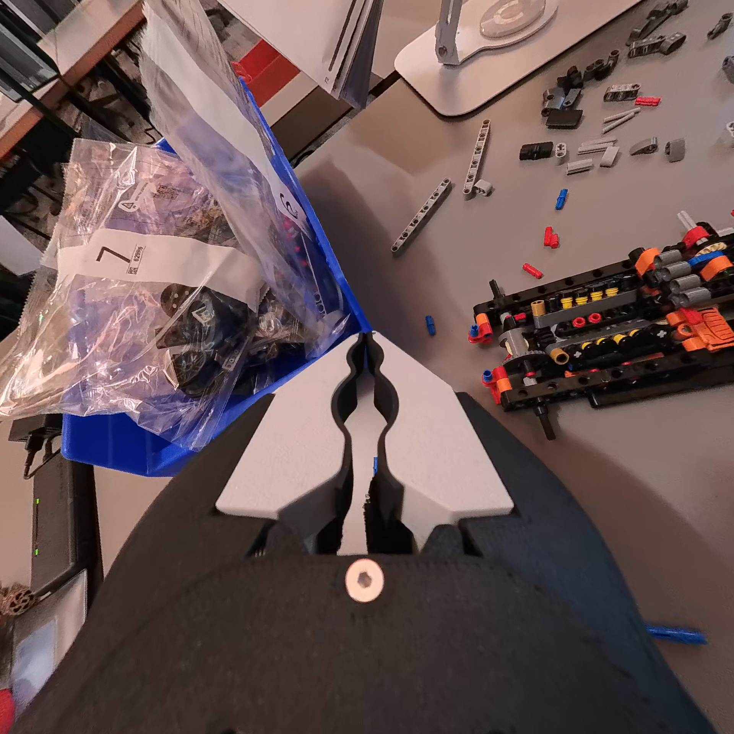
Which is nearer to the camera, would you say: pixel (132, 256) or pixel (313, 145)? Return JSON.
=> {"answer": "pixel (132, 256)"}
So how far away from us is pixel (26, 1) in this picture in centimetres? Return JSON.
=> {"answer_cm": 133.5}
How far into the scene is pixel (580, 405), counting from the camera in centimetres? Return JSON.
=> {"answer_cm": 19.5}
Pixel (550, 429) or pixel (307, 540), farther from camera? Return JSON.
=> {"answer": "pixel (550, 429)"}
